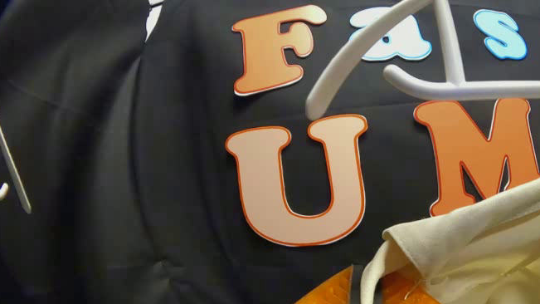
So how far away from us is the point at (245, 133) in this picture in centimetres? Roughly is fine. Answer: 63
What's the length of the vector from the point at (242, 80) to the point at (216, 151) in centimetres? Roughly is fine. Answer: 22
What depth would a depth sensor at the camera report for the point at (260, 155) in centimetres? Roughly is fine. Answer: 61
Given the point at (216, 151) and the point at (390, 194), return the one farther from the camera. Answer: point at (216, 151)
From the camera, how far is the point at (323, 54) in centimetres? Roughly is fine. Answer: 64
